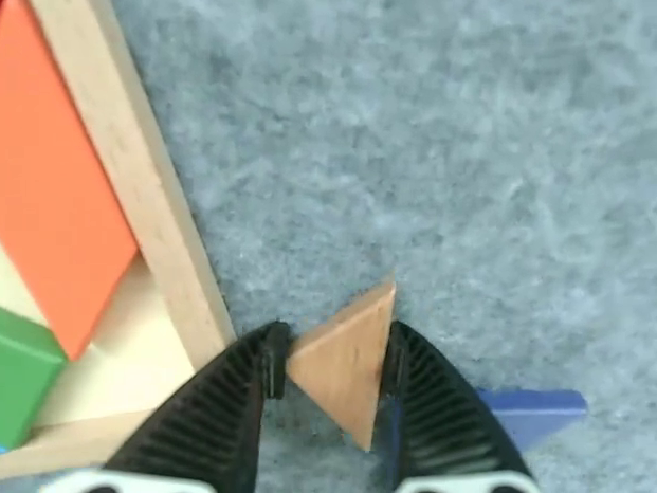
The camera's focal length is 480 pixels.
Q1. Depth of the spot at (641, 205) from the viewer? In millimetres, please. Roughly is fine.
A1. The camera is 103 mm from the spot at (641, 205).

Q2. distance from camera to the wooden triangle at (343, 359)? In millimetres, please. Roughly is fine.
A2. Depth: 112 mm.

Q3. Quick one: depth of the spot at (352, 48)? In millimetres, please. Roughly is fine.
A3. Its depth is about 90 mm.

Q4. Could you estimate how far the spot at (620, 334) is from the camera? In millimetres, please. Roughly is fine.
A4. The depth is 117 mm.

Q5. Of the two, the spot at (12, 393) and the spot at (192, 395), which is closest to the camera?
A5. The spot at (192, 395) is closer to the camera.

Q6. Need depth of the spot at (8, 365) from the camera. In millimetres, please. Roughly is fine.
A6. Somewhere near 111 mm.

